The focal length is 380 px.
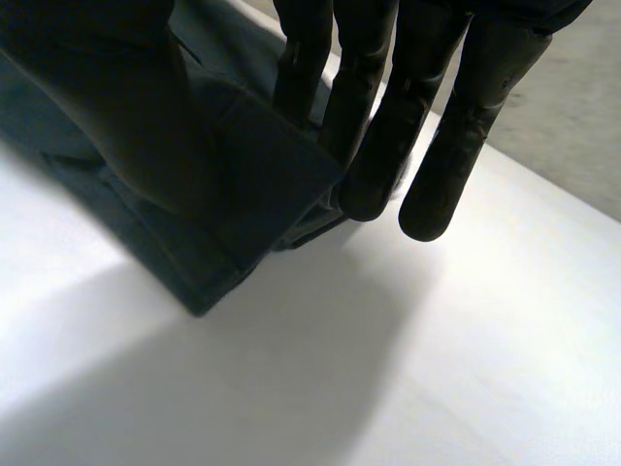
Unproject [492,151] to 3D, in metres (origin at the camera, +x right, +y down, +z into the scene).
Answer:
(0.278, -0.117, 0.570)

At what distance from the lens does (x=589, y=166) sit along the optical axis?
52.9cm

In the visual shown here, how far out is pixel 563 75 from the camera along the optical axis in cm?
51.9

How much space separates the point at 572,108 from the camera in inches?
20.57

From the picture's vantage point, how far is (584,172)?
0.534 meters

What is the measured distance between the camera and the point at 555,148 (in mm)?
546

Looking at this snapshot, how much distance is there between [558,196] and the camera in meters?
0.525

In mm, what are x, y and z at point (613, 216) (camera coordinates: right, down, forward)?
(429, -18, 529)

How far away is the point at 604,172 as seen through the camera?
0.522 metres

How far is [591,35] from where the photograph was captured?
492 millimetres

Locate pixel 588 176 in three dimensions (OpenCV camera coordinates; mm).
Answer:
(396, -76, 533)

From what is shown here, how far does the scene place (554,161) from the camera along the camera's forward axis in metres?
0.551
